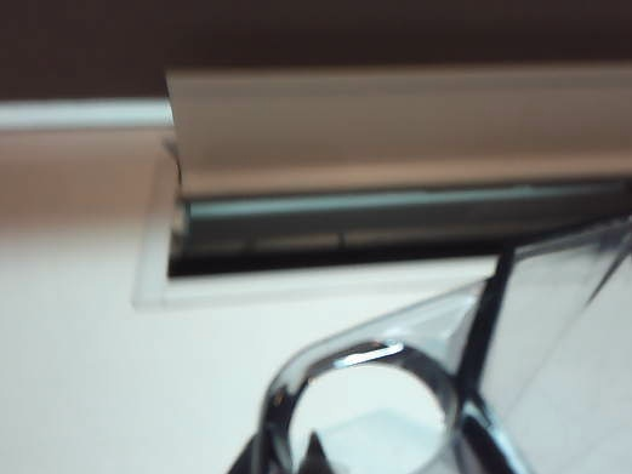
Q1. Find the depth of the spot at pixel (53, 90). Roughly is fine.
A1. 13 in

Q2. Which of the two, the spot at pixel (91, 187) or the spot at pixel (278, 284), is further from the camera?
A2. the spot at pixel (91, 187)

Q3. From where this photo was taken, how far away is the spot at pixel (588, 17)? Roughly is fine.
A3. 13 in

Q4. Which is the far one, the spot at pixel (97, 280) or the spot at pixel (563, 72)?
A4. the spot at pixel (563, 72)

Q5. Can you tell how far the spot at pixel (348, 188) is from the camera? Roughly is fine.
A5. 13 in

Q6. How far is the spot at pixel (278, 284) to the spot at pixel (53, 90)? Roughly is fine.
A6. 8 in

